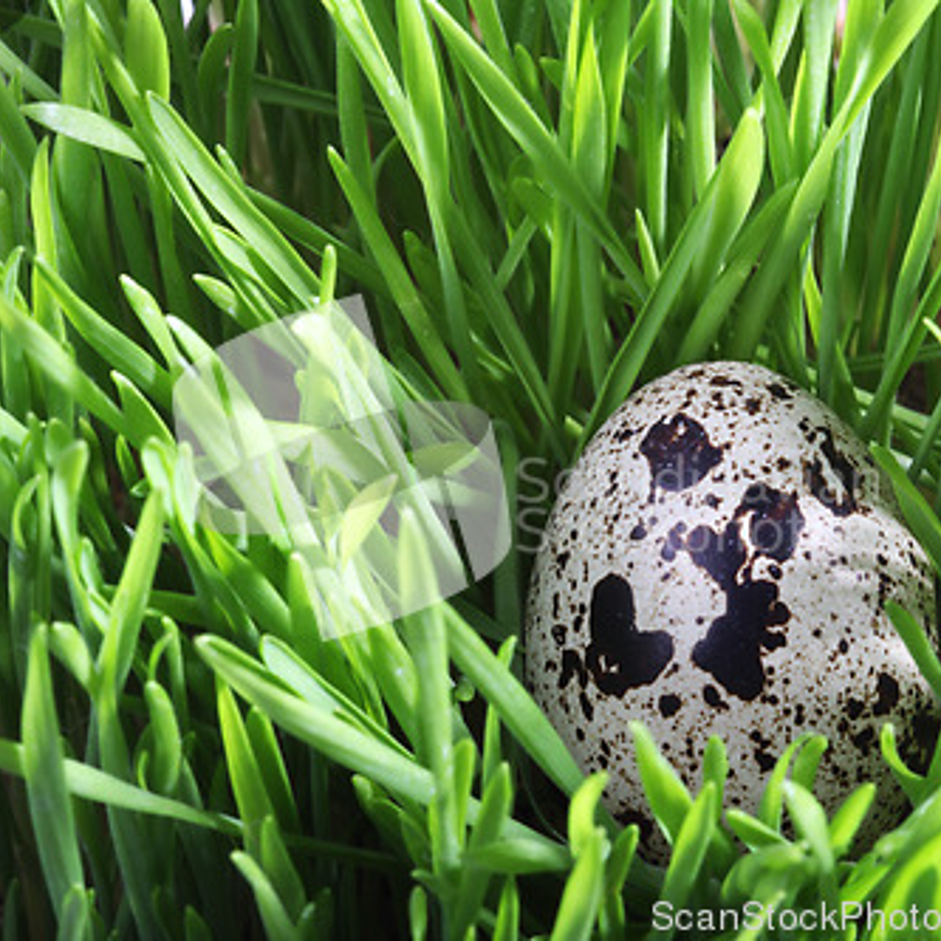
How far away does the egg shell near (x=730, y=594) sit from the point where this was shot? I need it in millimeters.
~136 mm
what is distance of the surface at (x=589, y=317) to the camera
I need it in millimeters.
~151 mm
What's the as-the-crow-flies distance from the surface at (x=589, y=317) to the egg shell near (x=730, y=594)? I need it in millimeters.
~25 mm
The surface at (x=846, y=702) — depth? I need it in millimeters.
~135 mm
What is the distance between the surface at (x=846, y=702) and the surface at (x=72, y=213), measured point to point? I need it in millimeters.
~57 mm
Where along the depth axis is the surface at (x=72, y=213), counting from the camera? I need it in millimeters.
~145 mm
